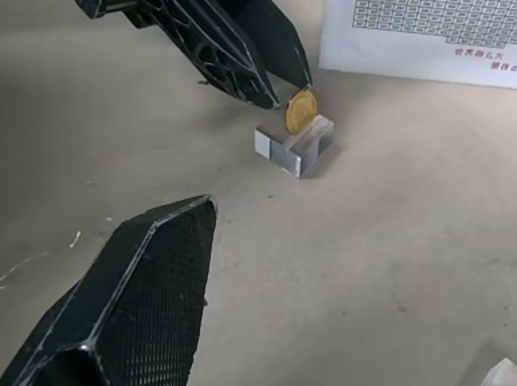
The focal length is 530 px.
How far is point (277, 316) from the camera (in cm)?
23.4
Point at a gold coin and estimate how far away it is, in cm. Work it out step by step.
Location: (300, 109)
Edges: (286, 125), (315, 96)
Size in pixels = sqrt((315 - 286)^2 + (125 - 96)^2) = 41 px
Physical size ≈ 2.2 cm
Distance from the camera = focal length * physical size / size in pixels = 530 * 2.2 / 41 = 28.4 cm
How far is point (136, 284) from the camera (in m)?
0.069
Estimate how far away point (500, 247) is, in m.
0.270
